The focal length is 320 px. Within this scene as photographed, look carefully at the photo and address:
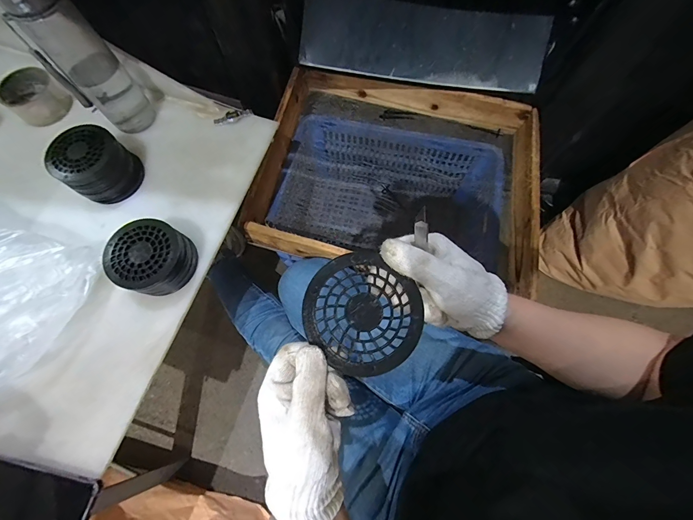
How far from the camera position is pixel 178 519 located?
0.61m

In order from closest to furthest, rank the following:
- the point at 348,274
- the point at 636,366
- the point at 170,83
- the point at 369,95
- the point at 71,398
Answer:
1. the point at 348,274
2. the point at 636,366
3. the point at 71,398
4. the point at 170,83
5. the point at 369,95

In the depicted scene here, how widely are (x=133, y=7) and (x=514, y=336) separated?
0.80 meters

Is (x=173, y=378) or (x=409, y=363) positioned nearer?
(x=409, y=363)

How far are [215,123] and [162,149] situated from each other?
0.328 ft

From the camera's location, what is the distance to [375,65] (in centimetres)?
65.5

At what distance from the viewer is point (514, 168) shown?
67.1 cm

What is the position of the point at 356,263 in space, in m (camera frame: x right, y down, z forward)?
(0.009, 0.003, 0.265)

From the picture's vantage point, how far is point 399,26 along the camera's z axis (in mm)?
640

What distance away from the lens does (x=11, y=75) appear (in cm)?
53.3

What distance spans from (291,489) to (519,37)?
78.9 centimetres

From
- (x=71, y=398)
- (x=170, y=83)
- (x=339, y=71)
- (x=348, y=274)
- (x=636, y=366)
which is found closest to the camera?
(x=348, y=274)

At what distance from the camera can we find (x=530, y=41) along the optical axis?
23.67 inches

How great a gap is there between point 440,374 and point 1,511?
0.64 meters

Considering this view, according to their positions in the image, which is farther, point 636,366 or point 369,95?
point 369,95

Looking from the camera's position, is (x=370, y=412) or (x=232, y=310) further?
(x=232, y=310)

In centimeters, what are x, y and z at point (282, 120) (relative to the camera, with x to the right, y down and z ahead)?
(-13.4, -29.3, 66.4)

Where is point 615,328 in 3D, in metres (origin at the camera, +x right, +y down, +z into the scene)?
(0.270, 0.069, 0.316)

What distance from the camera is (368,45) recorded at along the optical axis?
2.120ft

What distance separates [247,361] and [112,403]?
1.280 ft

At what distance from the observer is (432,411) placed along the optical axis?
426 millimetres

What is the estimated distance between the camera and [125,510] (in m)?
0.59

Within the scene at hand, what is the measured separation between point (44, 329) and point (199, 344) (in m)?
0.40
